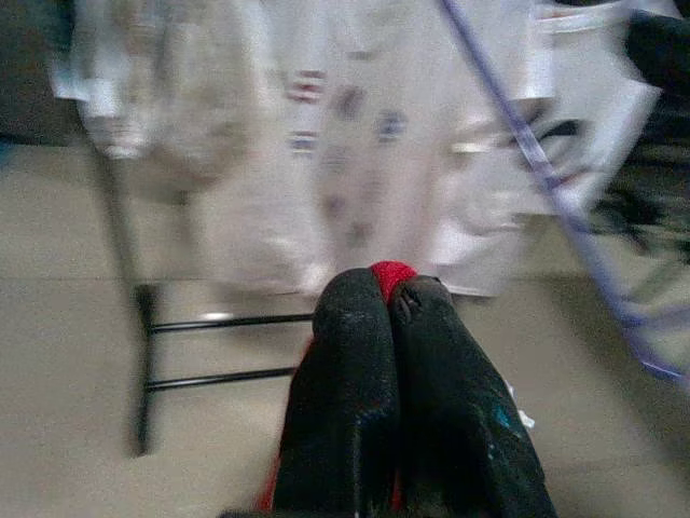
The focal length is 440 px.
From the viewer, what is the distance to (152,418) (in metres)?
0.82

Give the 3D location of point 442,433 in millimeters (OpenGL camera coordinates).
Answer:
(13, -24, -60)

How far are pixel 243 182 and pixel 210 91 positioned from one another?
3.66 inches

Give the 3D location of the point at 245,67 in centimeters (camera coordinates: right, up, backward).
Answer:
(-9.2, 17.3, -39.3)

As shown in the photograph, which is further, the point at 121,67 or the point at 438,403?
the point at 121,67

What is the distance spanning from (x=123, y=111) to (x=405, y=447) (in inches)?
22.32

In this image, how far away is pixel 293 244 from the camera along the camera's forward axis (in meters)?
0.48

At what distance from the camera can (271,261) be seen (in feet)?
1.66

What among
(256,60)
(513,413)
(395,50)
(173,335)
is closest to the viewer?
(513,413)

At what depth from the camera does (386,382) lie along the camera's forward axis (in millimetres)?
63

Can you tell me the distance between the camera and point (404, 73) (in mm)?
563

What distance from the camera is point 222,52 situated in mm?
397

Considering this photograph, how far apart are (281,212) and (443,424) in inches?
16.32

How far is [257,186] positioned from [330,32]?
0.28 meters

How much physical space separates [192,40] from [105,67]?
0.516 feet

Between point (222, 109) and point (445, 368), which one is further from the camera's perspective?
point (222, 109)

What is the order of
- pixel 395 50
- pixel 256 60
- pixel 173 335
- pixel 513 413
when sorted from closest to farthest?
pixel 513 413
pixel 256 60
pixel 395 50
pixel 173 335

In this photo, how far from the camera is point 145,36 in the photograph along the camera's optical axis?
0.45 meters

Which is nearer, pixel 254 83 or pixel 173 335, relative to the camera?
pixel 254 83

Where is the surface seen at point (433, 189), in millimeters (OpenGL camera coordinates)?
(126, 104, -647)

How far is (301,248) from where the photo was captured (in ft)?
1.60

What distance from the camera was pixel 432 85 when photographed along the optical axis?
1.811 feet

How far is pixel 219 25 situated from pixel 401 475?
419mm
